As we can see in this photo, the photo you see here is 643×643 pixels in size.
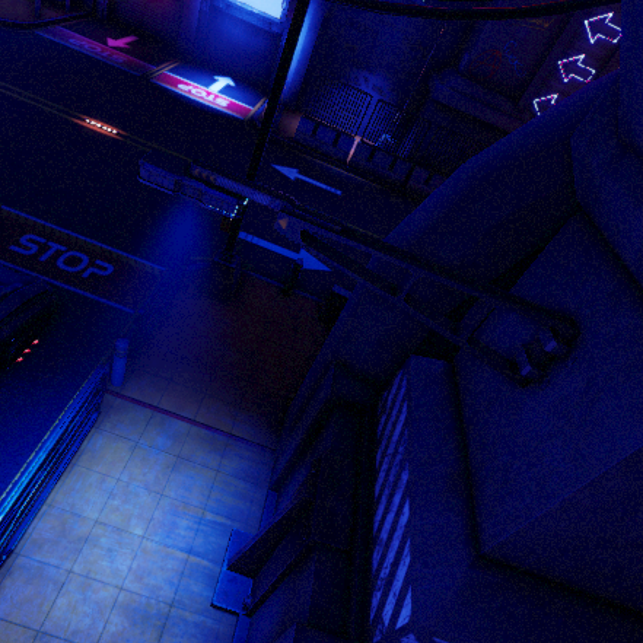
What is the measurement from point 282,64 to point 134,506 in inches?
302

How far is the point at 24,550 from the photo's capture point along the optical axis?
19.3 ft

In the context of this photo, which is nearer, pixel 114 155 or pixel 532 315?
pixel 532 315

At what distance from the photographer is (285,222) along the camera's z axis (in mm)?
3126

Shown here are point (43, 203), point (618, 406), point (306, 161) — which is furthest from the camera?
point (306, 161)

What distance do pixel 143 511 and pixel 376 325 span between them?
4.45m

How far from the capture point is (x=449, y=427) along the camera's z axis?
4549mm

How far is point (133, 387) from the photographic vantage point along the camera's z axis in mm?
8292

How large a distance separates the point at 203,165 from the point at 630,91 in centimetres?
274

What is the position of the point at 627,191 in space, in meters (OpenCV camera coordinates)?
(1.93, -0.82, 3.12)

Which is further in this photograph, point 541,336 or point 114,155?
point 114,155

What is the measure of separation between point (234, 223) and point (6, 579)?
7342 mm

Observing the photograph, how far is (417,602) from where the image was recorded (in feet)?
11.7

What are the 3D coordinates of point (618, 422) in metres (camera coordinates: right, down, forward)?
(1.70, 0.58, 2.80)

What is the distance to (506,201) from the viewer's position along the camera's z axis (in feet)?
16.2

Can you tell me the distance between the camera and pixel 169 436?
7.87 meters

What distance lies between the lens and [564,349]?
11.2 feet

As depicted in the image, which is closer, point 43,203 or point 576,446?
point 576,446

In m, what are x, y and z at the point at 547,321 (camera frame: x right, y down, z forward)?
(1.56, 0.00, 3.37)

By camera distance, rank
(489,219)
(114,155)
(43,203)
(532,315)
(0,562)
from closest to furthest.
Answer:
(532,315) → (489,219) → (0,562) → (43,203) → (114,155)

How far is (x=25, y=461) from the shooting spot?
22.4ft

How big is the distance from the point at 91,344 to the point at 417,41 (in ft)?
64.9

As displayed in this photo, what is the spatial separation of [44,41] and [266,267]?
1536 cm
